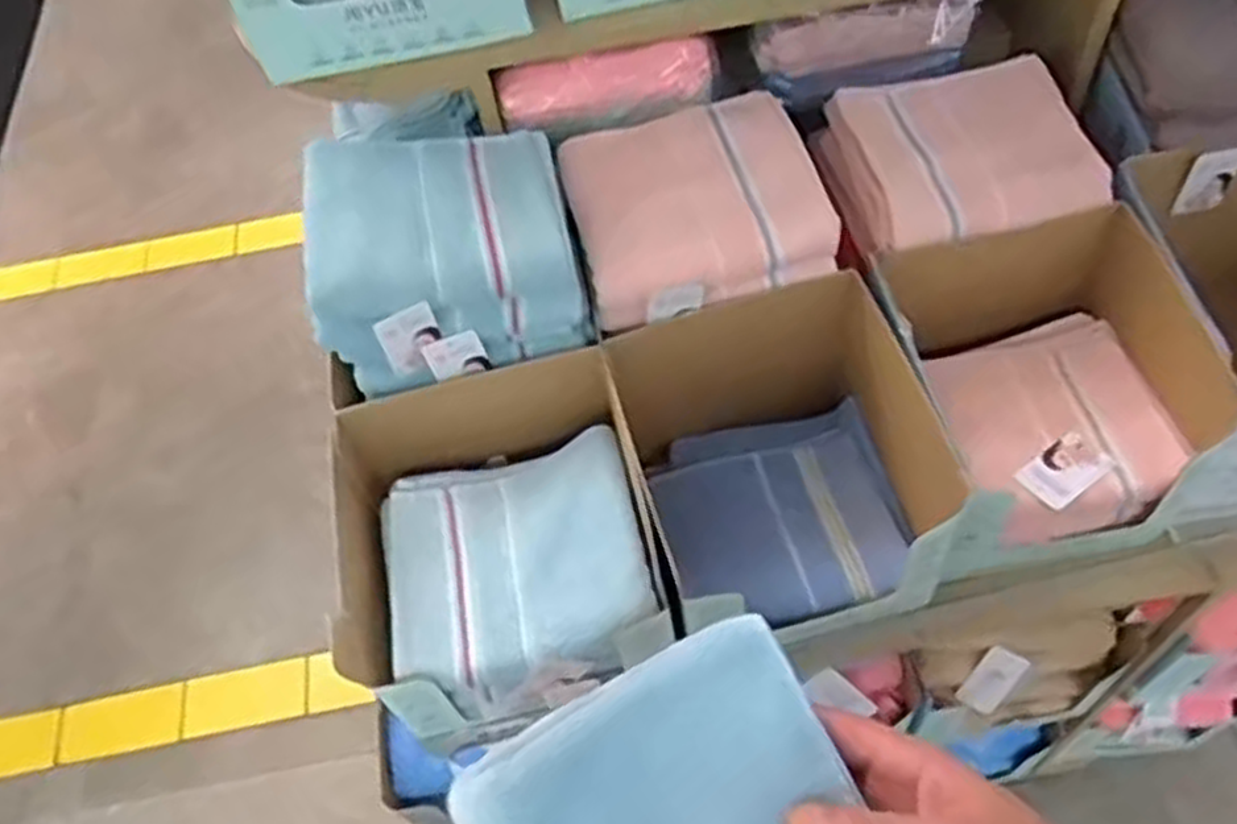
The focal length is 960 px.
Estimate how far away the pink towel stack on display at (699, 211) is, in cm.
74.6
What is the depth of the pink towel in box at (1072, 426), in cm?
74.9
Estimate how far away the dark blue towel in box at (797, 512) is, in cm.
76.8
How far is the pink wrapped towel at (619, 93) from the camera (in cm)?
76.9
